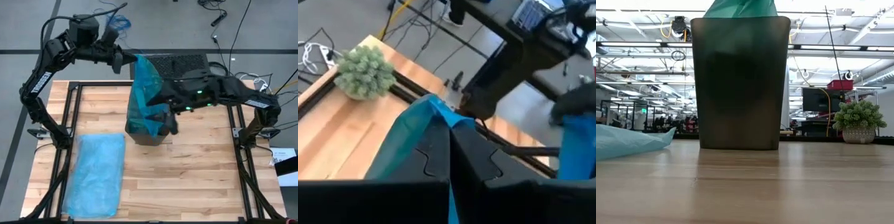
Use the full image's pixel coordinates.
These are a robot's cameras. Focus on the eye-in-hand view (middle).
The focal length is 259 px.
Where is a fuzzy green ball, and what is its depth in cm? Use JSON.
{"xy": [363, 70], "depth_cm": 61.8}
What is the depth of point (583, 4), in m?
0.411
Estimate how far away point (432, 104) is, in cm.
10.9
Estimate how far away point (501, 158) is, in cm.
6.7
